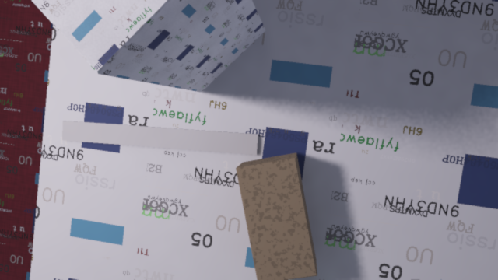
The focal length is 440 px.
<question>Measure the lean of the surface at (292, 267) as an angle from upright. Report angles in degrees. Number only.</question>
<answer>90</answer>
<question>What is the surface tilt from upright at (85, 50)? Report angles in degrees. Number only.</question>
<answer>90</answer>
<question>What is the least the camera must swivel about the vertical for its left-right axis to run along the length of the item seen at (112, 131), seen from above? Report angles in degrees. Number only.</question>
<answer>4</answer>
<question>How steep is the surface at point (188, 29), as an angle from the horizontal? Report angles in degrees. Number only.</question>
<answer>90</answer>
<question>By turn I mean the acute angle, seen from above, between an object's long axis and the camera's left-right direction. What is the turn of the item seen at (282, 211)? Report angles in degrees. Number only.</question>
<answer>79</answer>
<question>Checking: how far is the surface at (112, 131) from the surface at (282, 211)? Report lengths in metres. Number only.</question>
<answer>0.179</answer>
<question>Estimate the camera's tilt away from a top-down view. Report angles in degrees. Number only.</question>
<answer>8</answer>
